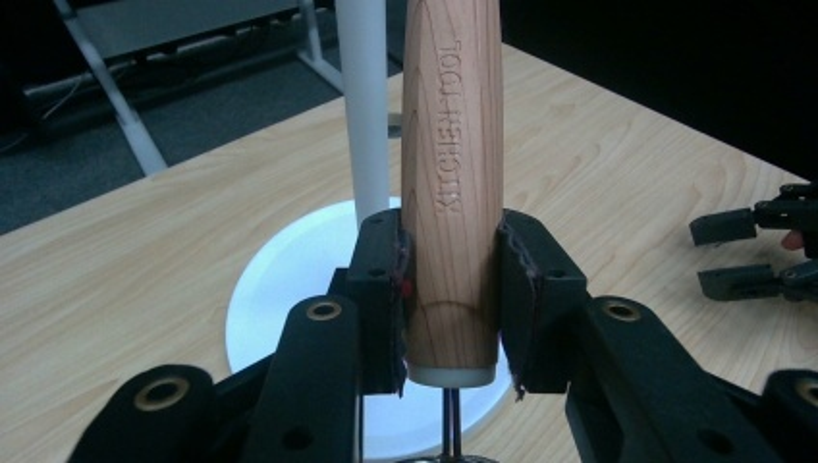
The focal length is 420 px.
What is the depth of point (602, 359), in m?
0.064
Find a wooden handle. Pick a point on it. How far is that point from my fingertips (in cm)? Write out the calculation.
Where the fingertips would meet: at (446, 239), depth ≈ 11.2 cm
Wooden handle: at (452, 72), depth ≈ 9.7 cm
Forward = object depth - fingertip depth = 9.7 - 11.2 = -1.5 cm
Right of the fingertips ≈ 0.0 cm
Down from the fingertips ≈ -3.9 cm
Distance = √(forward² + right² + down²) = √((-1.5)² + 0.0² + (-3.9)²) = 4.2 cm
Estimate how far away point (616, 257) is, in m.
0.339
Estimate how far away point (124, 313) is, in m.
0.303
